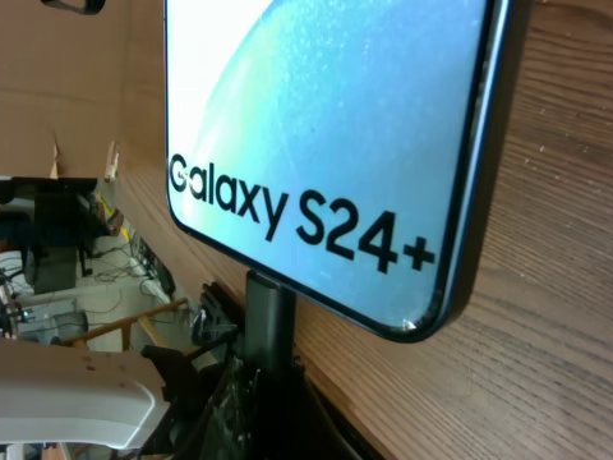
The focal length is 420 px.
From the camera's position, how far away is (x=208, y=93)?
0.262 ft

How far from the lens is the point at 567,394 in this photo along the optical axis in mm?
261

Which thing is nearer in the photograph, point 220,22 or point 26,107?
point 220,22

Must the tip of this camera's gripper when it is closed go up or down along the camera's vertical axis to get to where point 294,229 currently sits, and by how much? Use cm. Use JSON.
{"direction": "up", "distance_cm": 3.5}

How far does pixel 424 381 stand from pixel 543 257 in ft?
0.43

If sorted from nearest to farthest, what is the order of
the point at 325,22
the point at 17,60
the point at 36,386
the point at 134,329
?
the point at 325,22 < the point at 36,386 < the point at 17,60 < the point at 134,329

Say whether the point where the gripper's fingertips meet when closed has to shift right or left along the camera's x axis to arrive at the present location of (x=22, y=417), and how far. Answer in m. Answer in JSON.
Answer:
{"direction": "left", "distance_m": 0.173}

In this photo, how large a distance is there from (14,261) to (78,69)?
2918 millimetres

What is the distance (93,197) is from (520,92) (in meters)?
3.66

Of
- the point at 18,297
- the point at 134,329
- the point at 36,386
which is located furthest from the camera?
the point at 18,297

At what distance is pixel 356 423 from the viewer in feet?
1.26

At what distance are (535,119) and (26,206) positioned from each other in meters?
3.63

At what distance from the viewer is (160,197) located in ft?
2.16

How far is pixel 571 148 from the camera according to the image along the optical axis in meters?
0.25

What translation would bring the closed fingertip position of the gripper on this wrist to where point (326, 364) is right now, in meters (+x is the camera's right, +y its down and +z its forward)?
(0.026, 0.097, 0.313)

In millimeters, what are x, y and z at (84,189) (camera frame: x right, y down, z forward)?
(-1872, -340, 3356)

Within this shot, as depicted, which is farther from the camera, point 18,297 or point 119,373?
point 18,297

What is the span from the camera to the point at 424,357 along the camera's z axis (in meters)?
0.33

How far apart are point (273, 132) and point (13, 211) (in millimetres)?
3658

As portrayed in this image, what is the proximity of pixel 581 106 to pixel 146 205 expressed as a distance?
2.063 ft

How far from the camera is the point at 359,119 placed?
0.06 m

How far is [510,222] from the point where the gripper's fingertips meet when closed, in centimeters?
23.3

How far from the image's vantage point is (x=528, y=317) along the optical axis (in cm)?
27.4

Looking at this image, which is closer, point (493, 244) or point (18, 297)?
point (493, 244)

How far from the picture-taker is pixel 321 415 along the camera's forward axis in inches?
2.58

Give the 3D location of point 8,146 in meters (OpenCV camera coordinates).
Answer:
(-0.511, -0.144, 0.669)

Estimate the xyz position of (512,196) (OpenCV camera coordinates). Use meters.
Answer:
(0.132, -0.022, 0.276)
